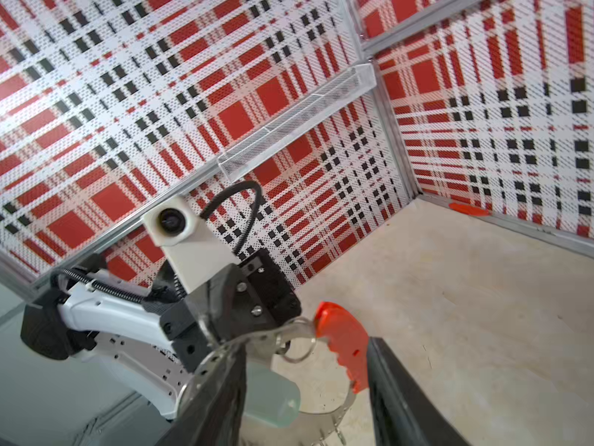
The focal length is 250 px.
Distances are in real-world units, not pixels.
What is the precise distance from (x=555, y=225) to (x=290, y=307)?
65.2 cm

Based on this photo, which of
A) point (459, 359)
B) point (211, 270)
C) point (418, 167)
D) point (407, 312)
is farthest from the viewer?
point (418, 167)

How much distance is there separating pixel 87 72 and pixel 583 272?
103.7cm

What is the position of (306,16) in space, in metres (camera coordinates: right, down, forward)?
(0.026, -0.502, 0.638)

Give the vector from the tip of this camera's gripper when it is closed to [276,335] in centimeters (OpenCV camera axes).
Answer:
(-1.4, 1.0, 4.6)

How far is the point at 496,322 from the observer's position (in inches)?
16.95

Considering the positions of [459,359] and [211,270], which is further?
[459,359]

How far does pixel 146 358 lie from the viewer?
1.386 feet

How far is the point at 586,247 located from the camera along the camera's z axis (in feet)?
1.474

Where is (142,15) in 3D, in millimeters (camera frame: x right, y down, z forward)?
(-338, -425, 551)

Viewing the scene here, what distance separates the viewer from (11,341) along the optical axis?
697 mm

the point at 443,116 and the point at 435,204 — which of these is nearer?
the point at 443,116

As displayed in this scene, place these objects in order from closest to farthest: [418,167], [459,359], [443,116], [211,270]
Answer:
[211,270] → [459,359] → [443,116] → [418,167]

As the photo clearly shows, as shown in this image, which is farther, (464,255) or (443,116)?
(443,116)

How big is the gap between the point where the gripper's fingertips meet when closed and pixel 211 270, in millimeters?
148

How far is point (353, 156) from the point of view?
2.592ft

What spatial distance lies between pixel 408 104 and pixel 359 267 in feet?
1.475

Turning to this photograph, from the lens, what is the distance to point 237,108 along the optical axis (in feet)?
2.154

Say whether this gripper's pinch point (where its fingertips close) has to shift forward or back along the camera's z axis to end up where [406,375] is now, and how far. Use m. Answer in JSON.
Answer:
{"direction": "back", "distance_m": 0.021}

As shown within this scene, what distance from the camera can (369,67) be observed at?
626 millimetres

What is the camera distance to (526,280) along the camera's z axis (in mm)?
454

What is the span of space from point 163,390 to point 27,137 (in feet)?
1.908

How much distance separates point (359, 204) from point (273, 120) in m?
0.386

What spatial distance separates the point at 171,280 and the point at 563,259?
0.654 metres

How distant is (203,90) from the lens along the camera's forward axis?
2.047 feet

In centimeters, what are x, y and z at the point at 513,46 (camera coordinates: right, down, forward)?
(36.4, -27.8, 40.1)

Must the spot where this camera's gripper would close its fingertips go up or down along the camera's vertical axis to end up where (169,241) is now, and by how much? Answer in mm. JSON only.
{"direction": "up", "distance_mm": 35}
